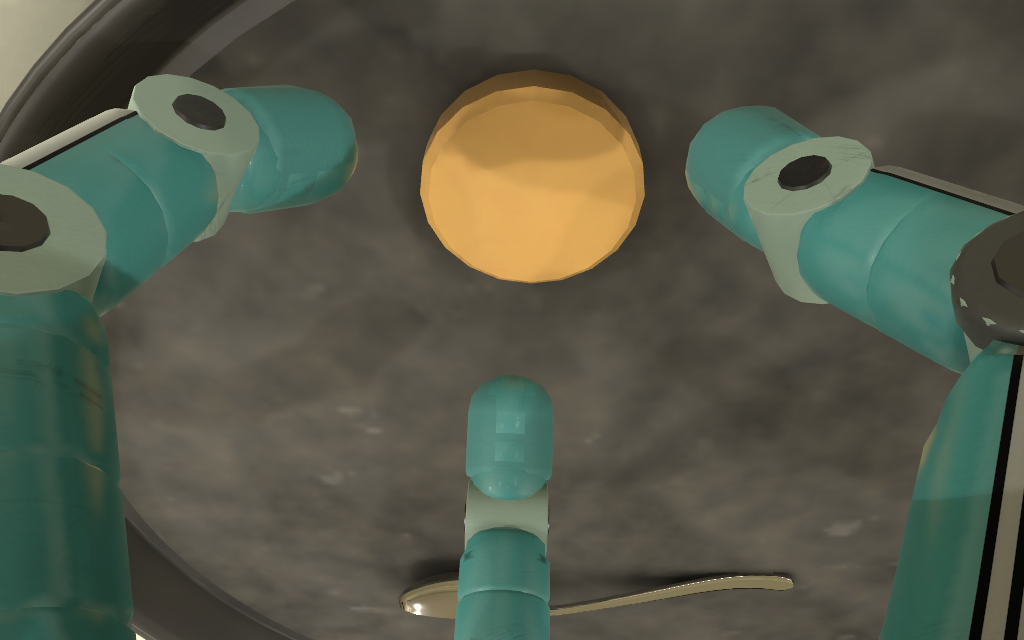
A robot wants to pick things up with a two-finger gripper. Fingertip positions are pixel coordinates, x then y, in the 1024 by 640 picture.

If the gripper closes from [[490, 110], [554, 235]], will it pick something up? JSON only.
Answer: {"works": false, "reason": "too_narrow"}

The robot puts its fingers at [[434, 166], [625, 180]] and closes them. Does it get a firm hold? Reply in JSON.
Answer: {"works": false, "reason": "too_narrow"}

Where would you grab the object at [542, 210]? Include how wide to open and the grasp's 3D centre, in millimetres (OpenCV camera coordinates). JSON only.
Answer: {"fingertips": [[373, 171], [689, 174]], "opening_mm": 68, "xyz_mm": [4, -32, 162]}

